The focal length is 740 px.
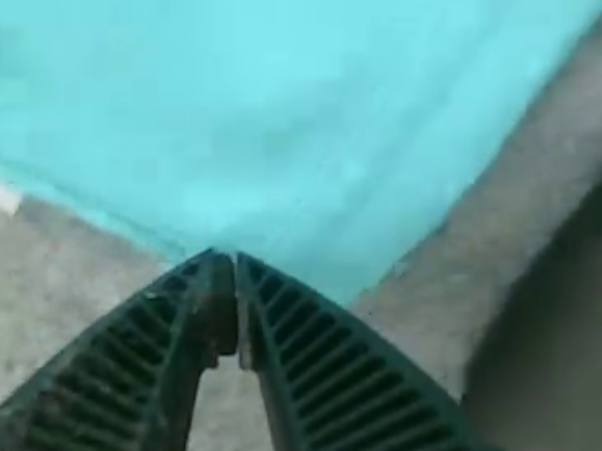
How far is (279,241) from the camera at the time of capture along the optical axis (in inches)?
5.84

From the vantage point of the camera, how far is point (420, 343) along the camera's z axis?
6.63 inches

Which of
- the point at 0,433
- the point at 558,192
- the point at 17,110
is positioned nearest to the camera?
the point at 0,433

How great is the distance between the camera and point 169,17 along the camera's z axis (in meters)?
0.14

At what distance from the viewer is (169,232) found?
147 millimetres

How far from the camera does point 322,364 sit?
0.10 metres

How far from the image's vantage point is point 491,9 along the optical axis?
0.14 m

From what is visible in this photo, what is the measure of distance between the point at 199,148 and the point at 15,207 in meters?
0.04

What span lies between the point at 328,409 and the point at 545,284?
75 mm

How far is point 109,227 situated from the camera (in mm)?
146

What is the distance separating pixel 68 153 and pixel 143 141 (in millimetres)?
14

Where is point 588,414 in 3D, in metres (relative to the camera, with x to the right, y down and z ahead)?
(0.058, 0.038, 0.157)

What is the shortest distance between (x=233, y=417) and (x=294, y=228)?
5.0 cm

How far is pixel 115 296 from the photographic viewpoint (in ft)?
0.51

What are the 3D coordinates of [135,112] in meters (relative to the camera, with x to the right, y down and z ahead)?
(-0.032, -0.022, 0.141)

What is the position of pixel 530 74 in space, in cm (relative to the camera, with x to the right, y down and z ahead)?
(4.4, -2.9, 14.3)

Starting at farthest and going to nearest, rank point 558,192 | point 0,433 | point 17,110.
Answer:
point 558,192, point 17,110, point 0,433

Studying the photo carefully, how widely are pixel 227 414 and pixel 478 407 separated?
55mm

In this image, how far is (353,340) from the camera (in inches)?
4.23

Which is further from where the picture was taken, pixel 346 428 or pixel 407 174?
pixel 407 174

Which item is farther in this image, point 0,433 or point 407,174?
point 407,174

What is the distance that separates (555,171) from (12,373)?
4.80 inches

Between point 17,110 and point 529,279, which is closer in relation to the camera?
point 17,110
